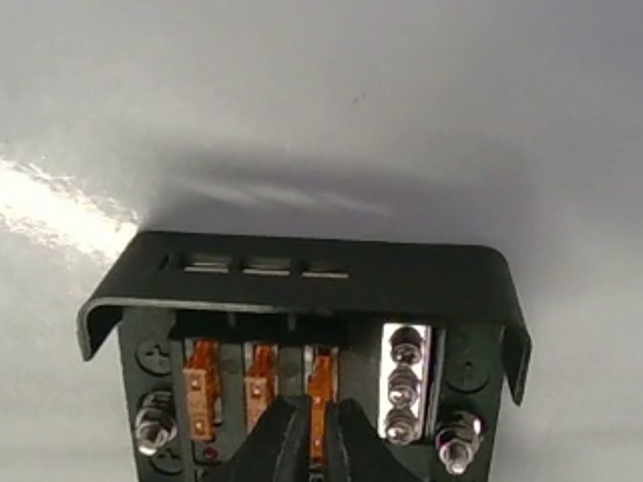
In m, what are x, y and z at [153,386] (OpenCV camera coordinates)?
(-0.040, 0.034, 0.184)

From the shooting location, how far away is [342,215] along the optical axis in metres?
0.172

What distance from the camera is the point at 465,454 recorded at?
0.579 feet

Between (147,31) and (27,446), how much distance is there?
0.392 feet

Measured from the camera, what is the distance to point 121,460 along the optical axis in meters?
0.210

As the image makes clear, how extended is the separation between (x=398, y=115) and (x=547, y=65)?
30mm

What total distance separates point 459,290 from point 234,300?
4.5cm

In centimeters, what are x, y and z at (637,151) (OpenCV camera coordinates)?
(6.4, -1.8, 16.0)

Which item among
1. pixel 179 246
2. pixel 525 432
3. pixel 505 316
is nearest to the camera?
pixel 505 316

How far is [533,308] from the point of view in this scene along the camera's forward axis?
17.8cm

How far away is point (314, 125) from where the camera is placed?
16.4 cm

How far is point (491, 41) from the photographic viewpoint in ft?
0.504

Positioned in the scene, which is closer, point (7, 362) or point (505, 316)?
point (505, 316)

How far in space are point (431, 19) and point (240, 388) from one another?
86mm

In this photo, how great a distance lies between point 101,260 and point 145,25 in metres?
0.055

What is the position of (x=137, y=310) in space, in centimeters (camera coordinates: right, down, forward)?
(-4.1, 1.6, 17.6)

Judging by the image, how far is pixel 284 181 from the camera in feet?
0.558

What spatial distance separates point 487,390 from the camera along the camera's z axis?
0.584ft

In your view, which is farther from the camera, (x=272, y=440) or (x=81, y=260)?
(x=81, y=260)

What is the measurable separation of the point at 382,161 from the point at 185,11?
49mm

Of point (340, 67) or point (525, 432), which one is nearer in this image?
point (340, 67)

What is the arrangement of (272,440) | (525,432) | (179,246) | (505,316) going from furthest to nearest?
(525,432) → (179,246) → (505,316) → (272,440)

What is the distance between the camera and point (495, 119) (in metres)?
0.160
